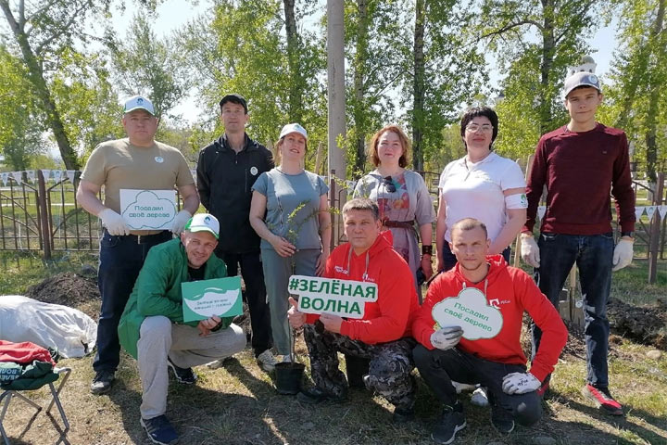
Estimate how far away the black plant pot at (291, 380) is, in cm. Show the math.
Edges: (289, 361), (289, 395)
Real span ≈ 25.8 cm
Apparent span = 395 - 361 = 34 px
Focal length ≈ 430 px
Distance from the camera = focal length · real span / apparent span = 430 · 25.8 / 34 = 326.3 cm
